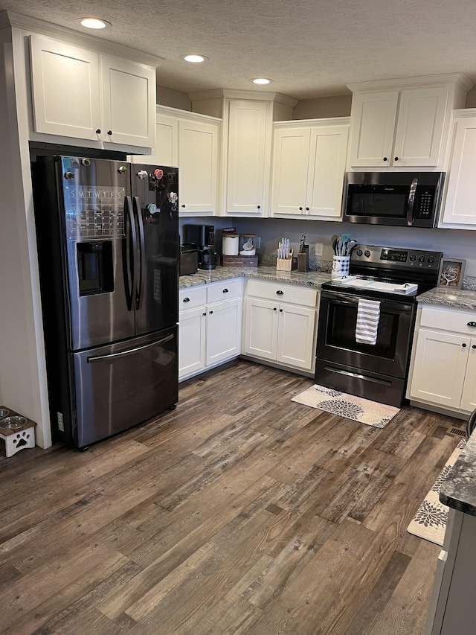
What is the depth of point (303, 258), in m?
4.523
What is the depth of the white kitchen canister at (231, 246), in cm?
462.9
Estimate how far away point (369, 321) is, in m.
3.705
